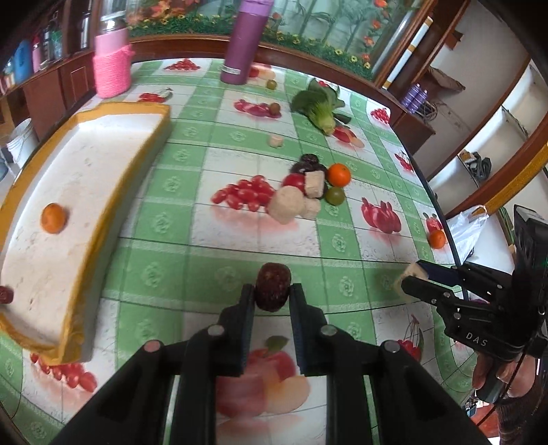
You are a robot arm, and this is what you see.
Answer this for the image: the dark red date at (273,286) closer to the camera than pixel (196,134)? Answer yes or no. yes
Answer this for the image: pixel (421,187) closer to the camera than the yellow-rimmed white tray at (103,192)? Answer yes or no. no
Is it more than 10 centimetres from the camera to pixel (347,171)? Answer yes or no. yes
